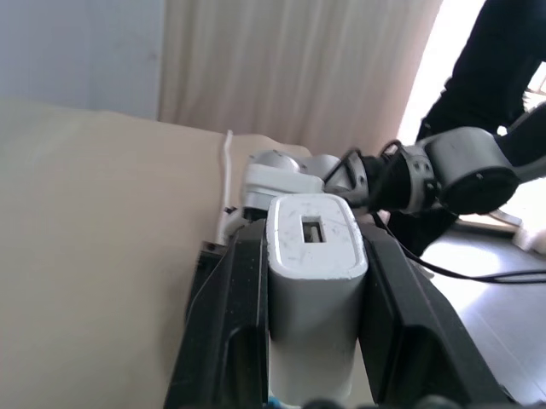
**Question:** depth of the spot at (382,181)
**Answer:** 29.3 centimeters

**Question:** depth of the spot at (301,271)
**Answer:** 7.0 centimeters

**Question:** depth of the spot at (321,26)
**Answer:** 121.0 centimeters

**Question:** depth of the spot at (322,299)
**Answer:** 7.0 centimeters

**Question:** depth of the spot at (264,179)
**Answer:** 19.7 centimeters

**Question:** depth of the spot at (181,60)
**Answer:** 122.1 centimeters

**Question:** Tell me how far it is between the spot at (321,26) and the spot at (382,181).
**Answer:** 111.4 centimeters

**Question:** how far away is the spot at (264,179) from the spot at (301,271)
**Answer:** 13.1 centimeters

